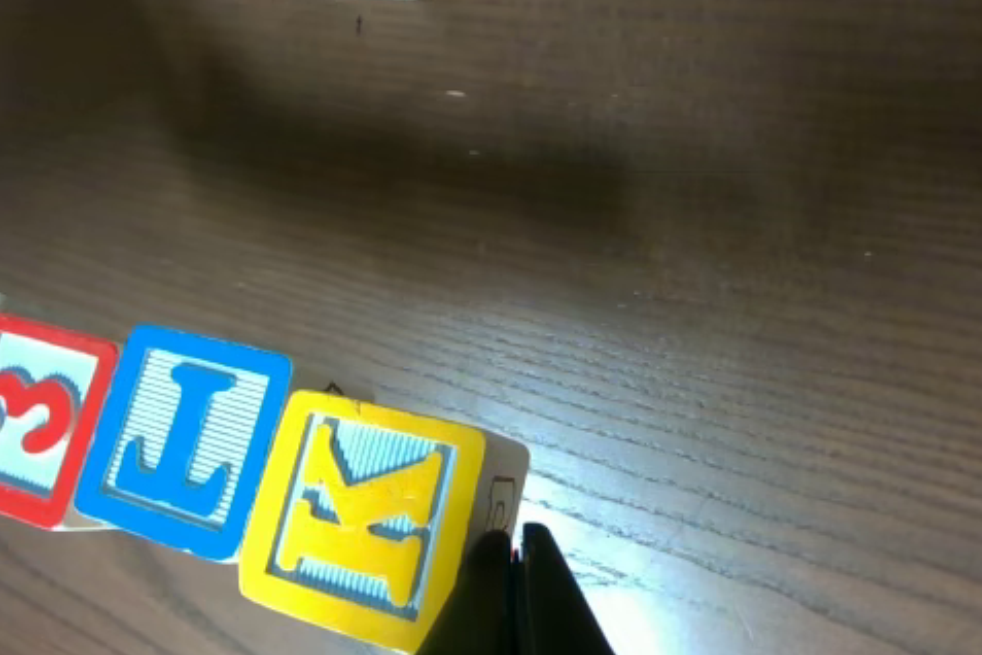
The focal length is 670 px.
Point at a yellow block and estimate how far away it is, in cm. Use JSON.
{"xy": [353, 544], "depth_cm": 8.3}
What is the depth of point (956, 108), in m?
0.153
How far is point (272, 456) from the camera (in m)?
0.088
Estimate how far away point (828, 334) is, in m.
0.166
